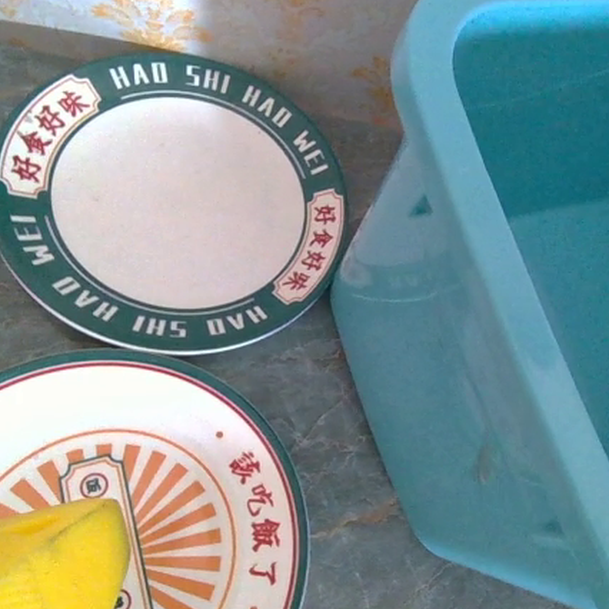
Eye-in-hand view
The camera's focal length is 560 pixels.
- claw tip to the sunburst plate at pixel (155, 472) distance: 20.9 centimetres
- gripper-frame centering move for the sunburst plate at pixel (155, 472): left by 11.5 centimetres / down by 11.0 centimetres
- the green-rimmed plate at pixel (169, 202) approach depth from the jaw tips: 23.6 centimetres
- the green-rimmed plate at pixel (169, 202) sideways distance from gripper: left by 12.7 centimetres
